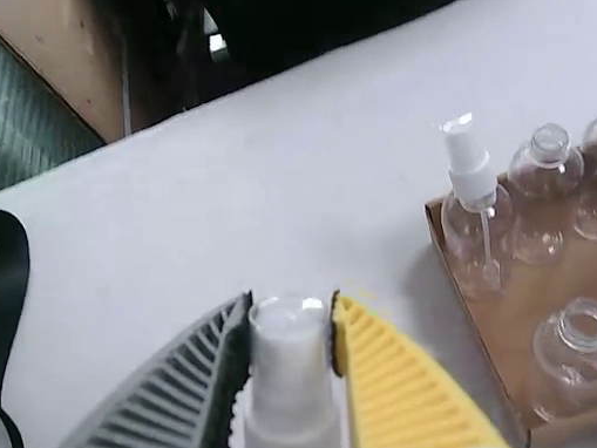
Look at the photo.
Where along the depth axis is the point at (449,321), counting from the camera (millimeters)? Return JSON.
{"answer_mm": 362}
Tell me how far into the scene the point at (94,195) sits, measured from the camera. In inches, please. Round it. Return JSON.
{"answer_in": 20}
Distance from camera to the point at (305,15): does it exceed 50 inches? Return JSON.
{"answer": false}
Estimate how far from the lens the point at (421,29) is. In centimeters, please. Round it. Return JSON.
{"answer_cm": 51}
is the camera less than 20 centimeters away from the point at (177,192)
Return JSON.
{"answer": false}
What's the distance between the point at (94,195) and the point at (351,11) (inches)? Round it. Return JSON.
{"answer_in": 15}
